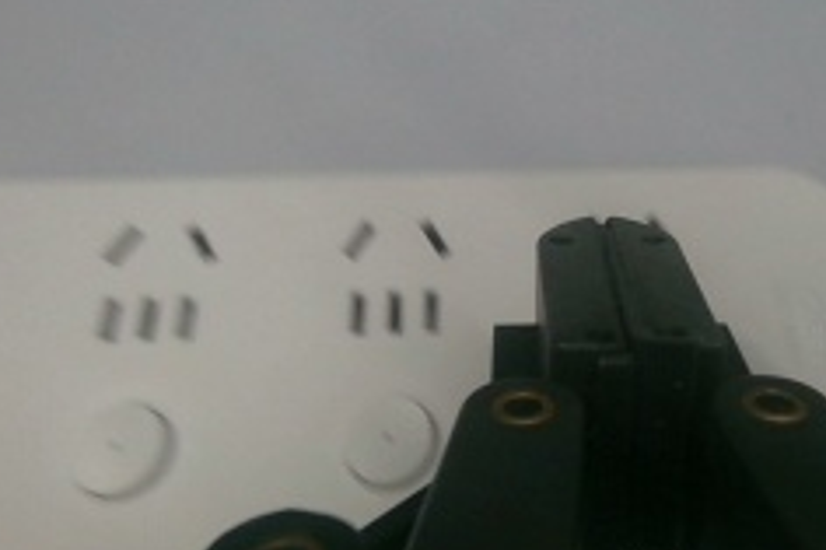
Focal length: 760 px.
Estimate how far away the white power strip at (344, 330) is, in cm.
13.6
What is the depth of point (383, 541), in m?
0.062
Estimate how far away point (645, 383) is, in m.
0.075
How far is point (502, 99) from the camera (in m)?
0.194
